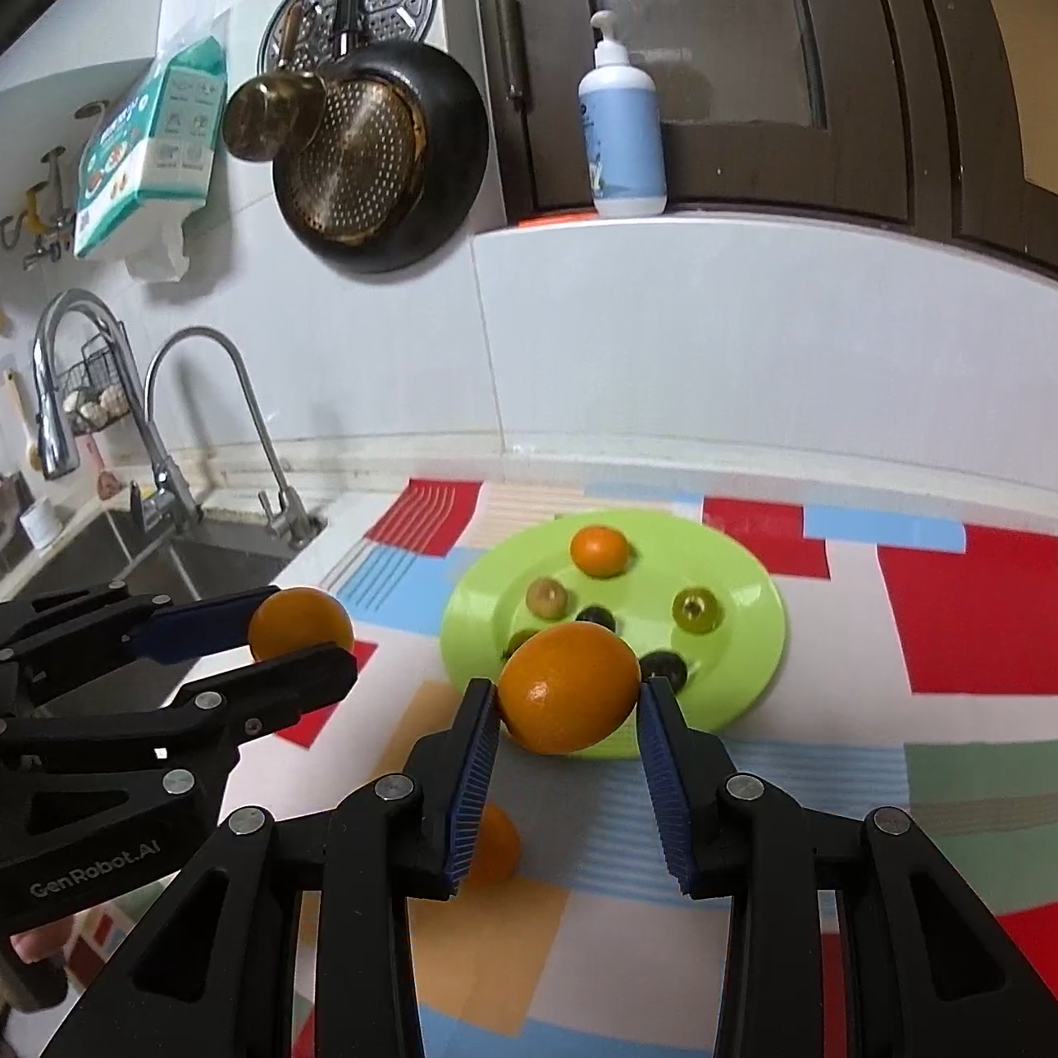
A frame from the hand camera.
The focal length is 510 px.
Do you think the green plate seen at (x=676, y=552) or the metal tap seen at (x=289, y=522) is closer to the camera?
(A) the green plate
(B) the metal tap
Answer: A
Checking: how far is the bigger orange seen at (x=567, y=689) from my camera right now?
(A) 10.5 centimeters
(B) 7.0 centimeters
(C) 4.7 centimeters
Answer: A
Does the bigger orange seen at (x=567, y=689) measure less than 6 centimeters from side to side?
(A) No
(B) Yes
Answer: B
